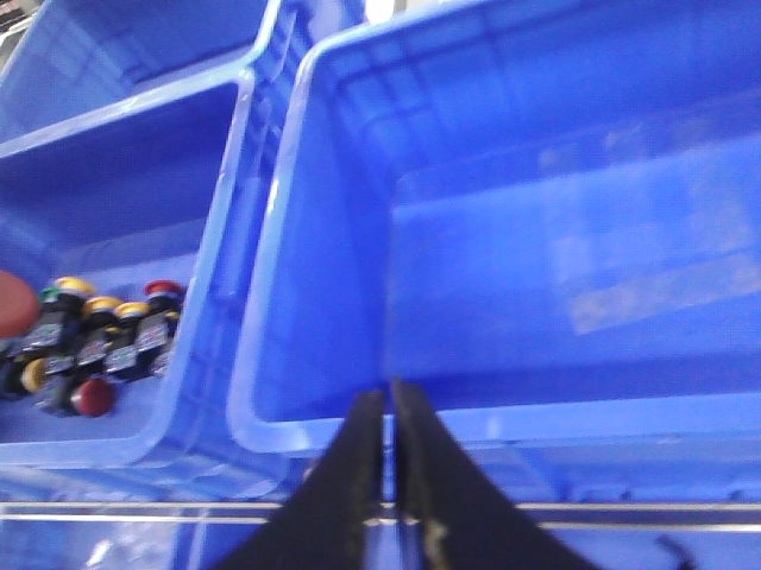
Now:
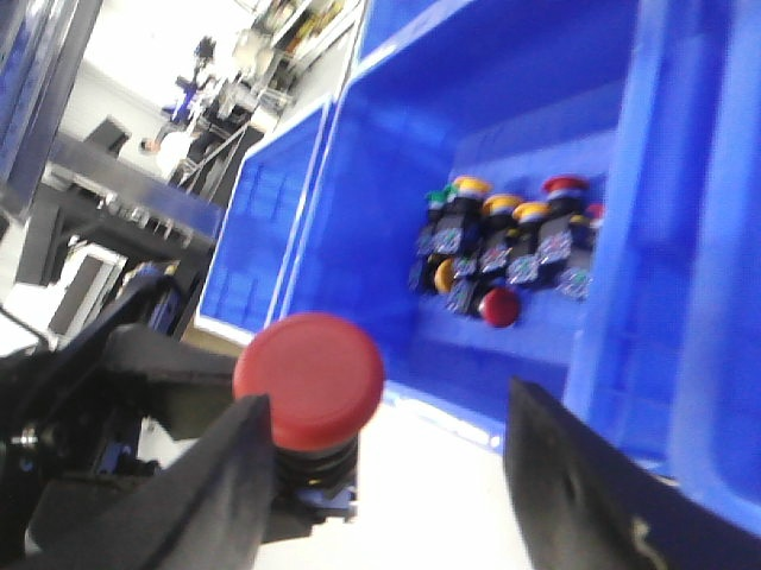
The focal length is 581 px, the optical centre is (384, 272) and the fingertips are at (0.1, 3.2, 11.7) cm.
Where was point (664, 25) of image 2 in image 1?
[238, 167]
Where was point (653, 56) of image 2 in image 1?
[229, 183]
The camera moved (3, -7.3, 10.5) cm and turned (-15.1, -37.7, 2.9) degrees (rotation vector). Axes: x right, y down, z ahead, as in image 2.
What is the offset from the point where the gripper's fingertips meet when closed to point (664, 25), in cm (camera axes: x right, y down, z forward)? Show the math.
Same point in image 1: (238, 167)
Lens distortion: too large to triangulate
Depth ≈ 26.5 cm
Right of the camera ≈ 12.6 cm
Down from the camera ≈ -11.1 cm
From the fingertips = (right, down, depth) − fingertips = (12.6, -11.1, 26.5) − (0.1, 3.2, 11.7) = (12.5, -14.3, 14.8) cm
Between the fingers? no
